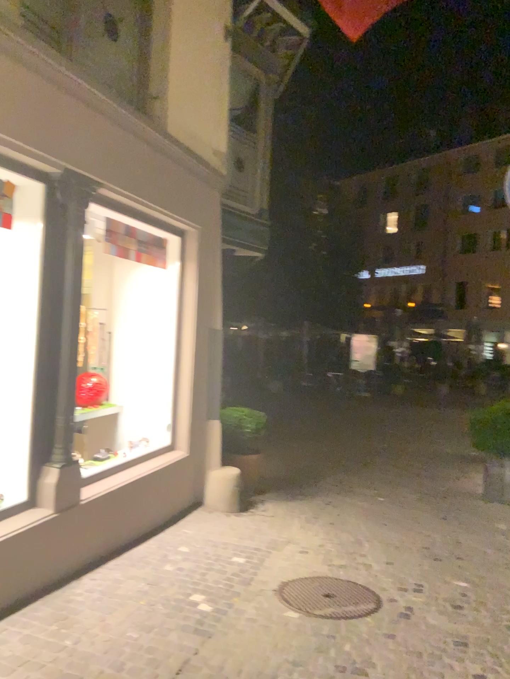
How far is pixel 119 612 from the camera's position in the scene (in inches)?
136

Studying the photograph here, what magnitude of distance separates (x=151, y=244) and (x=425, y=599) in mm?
3517

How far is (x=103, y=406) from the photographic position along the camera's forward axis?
4.11 meters

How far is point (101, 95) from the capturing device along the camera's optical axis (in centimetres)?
384

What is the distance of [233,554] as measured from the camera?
15.2ft

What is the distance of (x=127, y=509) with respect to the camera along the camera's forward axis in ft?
14.7

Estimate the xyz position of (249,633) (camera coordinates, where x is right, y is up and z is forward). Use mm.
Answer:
(-25, -1772, 3316)

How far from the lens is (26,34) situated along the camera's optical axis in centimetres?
323

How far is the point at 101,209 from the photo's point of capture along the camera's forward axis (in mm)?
4105

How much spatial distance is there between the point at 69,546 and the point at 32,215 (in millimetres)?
2248

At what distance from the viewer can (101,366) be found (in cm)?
408

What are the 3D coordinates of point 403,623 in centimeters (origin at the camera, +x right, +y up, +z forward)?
(94, -182, 354)

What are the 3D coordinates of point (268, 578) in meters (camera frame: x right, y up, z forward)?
(0.11, -1.82, 4.18)

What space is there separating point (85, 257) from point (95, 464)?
5.19 ft

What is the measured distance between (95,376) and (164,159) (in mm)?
1931

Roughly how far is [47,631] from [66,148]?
2.84m

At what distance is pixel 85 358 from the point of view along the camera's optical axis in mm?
3936
